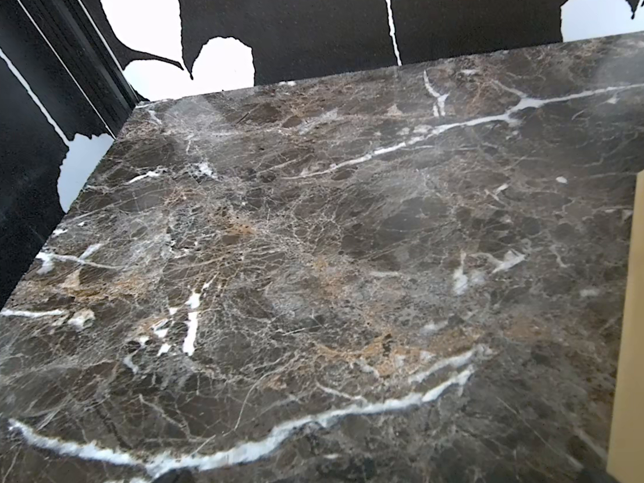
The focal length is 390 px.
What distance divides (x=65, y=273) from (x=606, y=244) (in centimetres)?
33.2

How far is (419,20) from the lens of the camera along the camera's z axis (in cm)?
37.0

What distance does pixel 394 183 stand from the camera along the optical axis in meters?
0.264

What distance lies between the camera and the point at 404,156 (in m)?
0.280

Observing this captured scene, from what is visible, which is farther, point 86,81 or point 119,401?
point 86,81

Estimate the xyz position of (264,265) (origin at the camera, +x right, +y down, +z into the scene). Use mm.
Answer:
(-33, 14, 244)

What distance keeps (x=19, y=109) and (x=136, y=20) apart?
0.420 ft

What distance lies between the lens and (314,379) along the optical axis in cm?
18.6

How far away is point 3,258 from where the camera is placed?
0.346 meters

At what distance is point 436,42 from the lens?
0.378 m

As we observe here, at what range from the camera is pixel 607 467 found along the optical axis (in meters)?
0.128

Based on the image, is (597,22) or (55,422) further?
(597,22)

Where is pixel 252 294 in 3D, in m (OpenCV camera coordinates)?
(-0.038, 0.029, 0.231)

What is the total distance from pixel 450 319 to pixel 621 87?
0.234 m

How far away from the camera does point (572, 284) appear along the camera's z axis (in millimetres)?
179

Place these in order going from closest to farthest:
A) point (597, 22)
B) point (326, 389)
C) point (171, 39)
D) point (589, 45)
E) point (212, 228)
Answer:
point (326, 389) < point (212, 228) < point (589, 45) < point (597, 22) < point (171, 39)

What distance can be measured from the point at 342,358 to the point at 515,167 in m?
0.162

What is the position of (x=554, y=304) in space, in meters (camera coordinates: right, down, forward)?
(0.114, 0.029, 0.175)

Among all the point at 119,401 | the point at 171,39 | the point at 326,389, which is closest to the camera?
the point at 326,389

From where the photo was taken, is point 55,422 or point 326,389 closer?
point 326,389

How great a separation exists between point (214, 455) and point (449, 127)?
0.813ft

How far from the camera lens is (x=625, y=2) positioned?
332 millimetres

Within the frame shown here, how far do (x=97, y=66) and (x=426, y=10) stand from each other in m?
0.331
